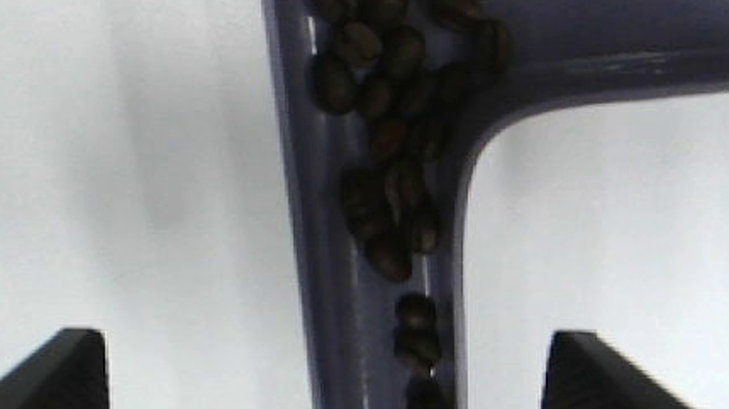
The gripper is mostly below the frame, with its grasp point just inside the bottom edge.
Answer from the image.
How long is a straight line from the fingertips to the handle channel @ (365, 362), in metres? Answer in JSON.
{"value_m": 0.057}
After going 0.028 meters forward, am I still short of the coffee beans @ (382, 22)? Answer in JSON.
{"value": true}
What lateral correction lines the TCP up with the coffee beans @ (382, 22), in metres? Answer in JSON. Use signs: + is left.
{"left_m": -0.011}
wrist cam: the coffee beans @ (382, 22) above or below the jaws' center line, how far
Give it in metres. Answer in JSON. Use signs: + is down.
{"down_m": -0.043}
